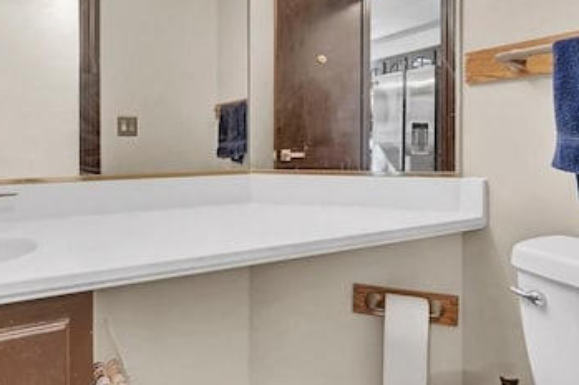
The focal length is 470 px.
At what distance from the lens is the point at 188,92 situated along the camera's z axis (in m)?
1.51

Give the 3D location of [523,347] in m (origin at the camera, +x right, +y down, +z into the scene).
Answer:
(0.63, 0.41, 1.35)

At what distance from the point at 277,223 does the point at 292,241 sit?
23 centimetres

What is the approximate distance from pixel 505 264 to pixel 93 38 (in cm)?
134

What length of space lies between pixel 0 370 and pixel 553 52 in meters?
1.27

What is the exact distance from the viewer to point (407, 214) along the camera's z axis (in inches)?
54.2

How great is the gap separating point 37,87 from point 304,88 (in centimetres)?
81

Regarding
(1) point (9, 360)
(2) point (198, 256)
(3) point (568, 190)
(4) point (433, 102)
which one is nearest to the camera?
(1) point (9, 360)

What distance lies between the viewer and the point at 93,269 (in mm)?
788

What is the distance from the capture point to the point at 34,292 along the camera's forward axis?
74 centimetres

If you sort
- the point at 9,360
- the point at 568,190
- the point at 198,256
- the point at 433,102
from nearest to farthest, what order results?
the point at 9,360
the point at 198,256
the point at 568,190
the point at 433,102

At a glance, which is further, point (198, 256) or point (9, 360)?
point (198, 256)

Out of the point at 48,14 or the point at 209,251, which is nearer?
the point at 209,251

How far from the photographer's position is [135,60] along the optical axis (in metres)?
1.41

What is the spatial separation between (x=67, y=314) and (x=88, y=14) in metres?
0.93

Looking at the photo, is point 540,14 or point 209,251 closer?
point 209,251

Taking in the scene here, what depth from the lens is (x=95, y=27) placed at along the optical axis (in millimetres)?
1338

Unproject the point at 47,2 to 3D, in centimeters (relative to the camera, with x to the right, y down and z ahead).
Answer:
(-68, -53, 126)

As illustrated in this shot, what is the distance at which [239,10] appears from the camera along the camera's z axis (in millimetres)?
1563

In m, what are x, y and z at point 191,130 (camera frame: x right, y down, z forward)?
(-0.32, -0.21, 1.52)

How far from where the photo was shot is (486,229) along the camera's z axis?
4.59ft

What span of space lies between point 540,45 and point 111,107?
3.90 feet

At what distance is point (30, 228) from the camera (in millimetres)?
1153
